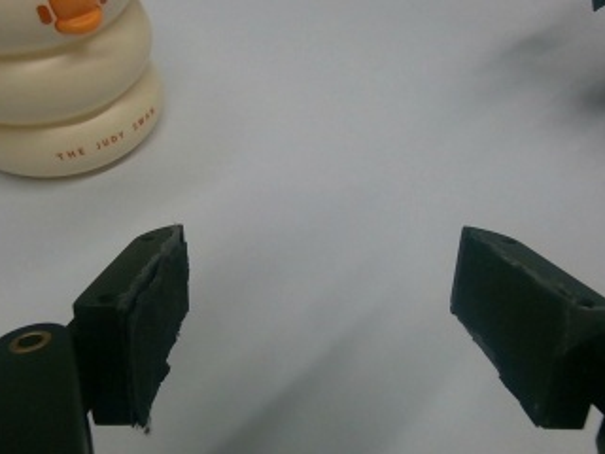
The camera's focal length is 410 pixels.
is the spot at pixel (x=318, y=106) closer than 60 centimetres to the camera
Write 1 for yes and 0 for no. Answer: 1
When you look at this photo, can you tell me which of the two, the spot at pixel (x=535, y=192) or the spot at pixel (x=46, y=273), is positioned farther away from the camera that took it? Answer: the spot at pixel (x=535, y=192)
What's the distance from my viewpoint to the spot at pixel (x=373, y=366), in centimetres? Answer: 16.5 centimetres
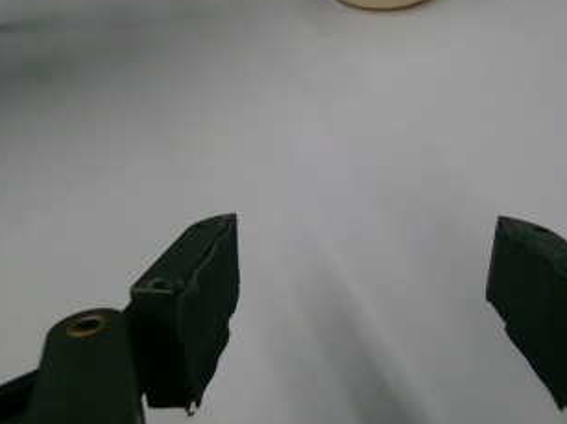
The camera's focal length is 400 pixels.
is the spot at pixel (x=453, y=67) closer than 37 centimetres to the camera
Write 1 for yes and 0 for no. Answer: 1
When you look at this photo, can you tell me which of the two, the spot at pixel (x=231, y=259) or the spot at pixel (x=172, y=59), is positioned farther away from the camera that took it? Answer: the spot at pixel (x=172, y=59)
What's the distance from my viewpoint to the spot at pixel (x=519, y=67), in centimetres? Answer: 24.5 centimetres
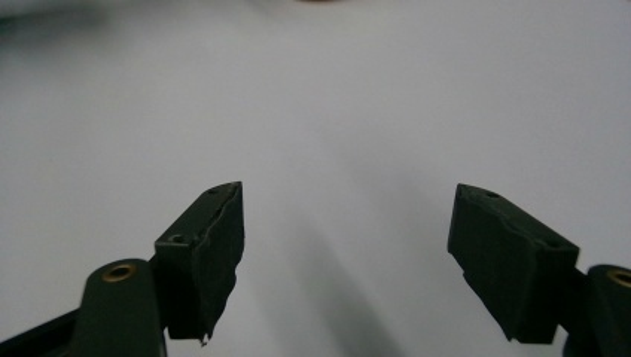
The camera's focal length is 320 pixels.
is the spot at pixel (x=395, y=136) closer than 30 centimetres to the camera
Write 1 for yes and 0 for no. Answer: 1
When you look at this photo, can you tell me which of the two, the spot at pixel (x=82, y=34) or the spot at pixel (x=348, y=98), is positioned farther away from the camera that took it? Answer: the spot at pixel (x=82, y=34)
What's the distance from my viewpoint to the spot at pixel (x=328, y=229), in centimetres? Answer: 17.2 centimetres
